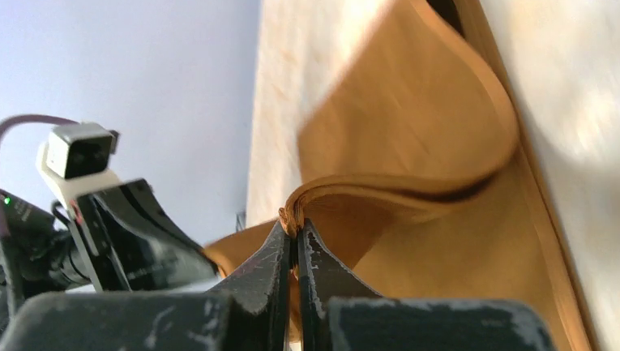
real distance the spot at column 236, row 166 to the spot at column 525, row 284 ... 0.62 metres
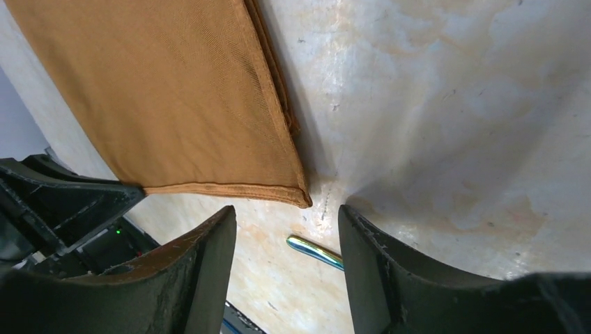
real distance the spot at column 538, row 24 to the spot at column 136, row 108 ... 0.23 metres
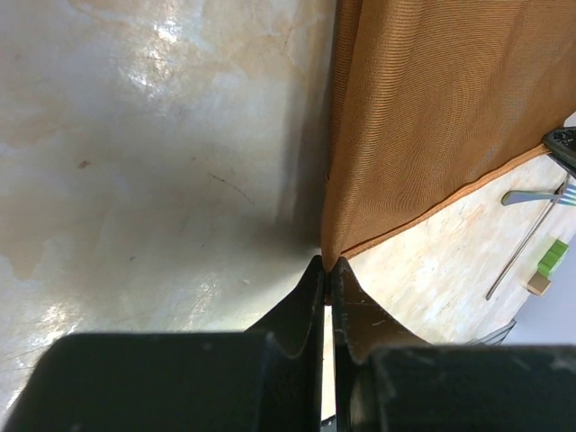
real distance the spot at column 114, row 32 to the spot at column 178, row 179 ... 0.03 metres
